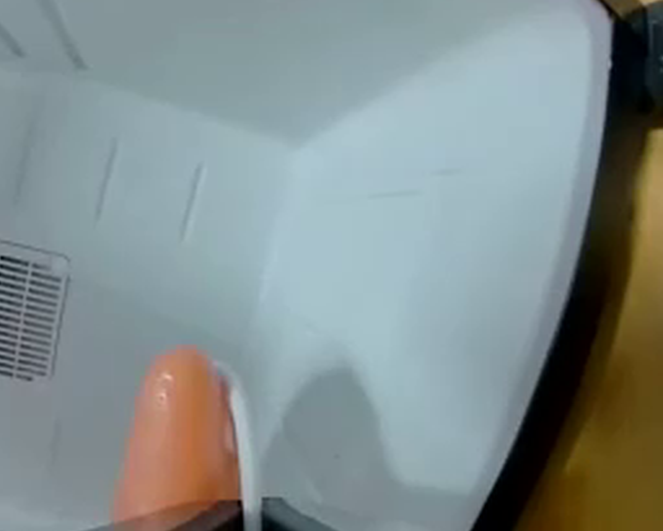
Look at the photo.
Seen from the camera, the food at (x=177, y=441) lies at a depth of 99 mm.
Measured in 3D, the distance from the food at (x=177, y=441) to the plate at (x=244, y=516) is 29 mm.
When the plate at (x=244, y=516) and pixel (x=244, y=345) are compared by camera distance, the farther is pixel (x=244, y=345).
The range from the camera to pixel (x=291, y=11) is 134 mm.
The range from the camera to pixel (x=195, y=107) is 251 mm.
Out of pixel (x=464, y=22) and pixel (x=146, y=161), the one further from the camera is pixel (x=146, y=161).
